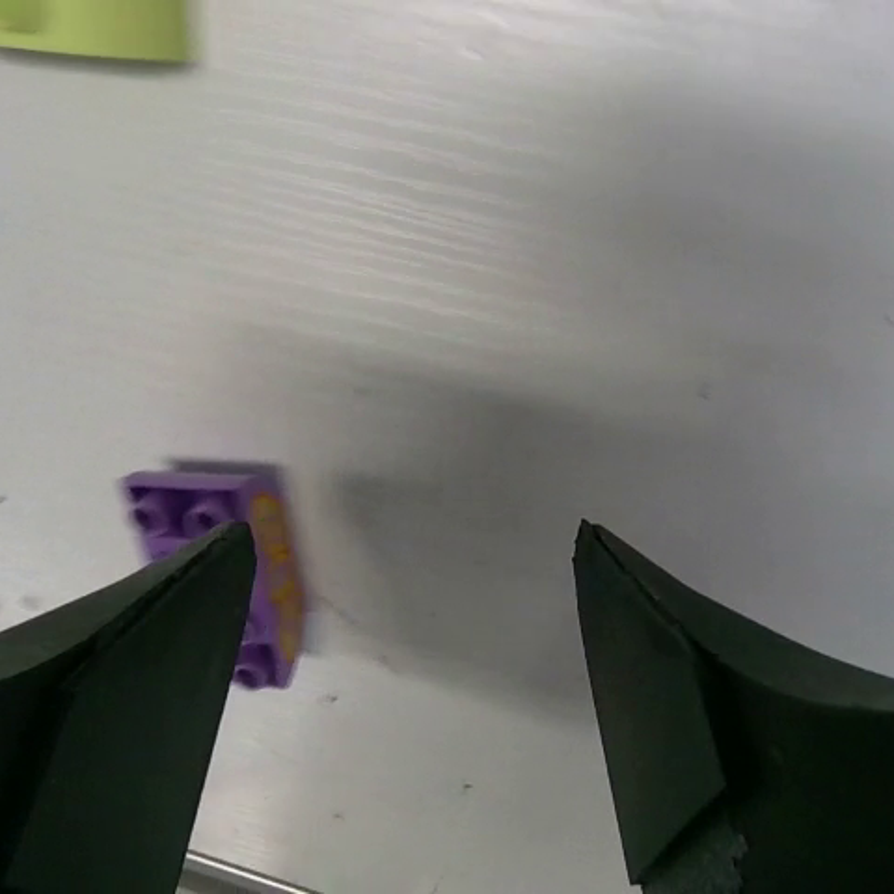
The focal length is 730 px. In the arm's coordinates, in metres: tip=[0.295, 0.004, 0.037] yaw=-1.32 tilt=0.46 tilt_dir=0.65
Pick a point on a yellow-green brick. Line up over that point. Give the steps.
Yellow-green brick: at (114, 28)
Going straight down, the gripper lands at: (439, 476)
Gap right in the picture ≈ -0.056 m
Gap up in the picture ≈ 0.093 m
Picture right, in the arm's axes = (cos(yaw), sin(yaw)) = (cos(-1.32), sin(-1.32)) = (0.248, -0.969)
Picture up, in the arm's axes = (-sin(yaw), cos(yaw)) = (0.969, 0.248)
Move = gap right * picture right + gap up * picture up = -0.056 * (0.248, -0.969) + 0.093 * (0.969, 0.248) = (0.076, 0.077) m
Target = tip + move = (0.295, 0.004) + (0.076, 0.077) = (0.371, 0.081) m
Distance to move = sqrt(0.076^2 + 0.077^2) = 0.108 m
Lined up to begin with (within 0.02 m)? 0.108 >= 0.02, so no
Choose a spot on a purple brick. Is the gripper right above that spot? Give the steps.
Purple brick: at (176, 507)
Going straight down, the gripper lands at: (439, 476)
Gap right in the picture ≈ -0.061 m
Gap up in the picture ≈ -0.006 m
Picture right, in the arm's axes = (cos(yaw), sin(yaw)) = (cos(-1.32), sin(-1.32)) = (0.248, -0.969)
Picture up, in the arm's axes = (-sin(yaw), cos(yaw)) = (0.969, 0.248)
Move = gap right * picture right + gap up * picture up = -0.061 * (0.248, -0.969) + (-0.006) * (0.969, 0.248) = (-0.021, 0.058) m
Target = tip + move = (0.295, 0.004) + (-0.021, 0.058) = (0.274, 0.062) m
Distance to move = sqrt((-0.021)^2 + 0.058^2) = 0.062 m
Lined up (within 0.02 m)? 0.062 >= 0.02, so no
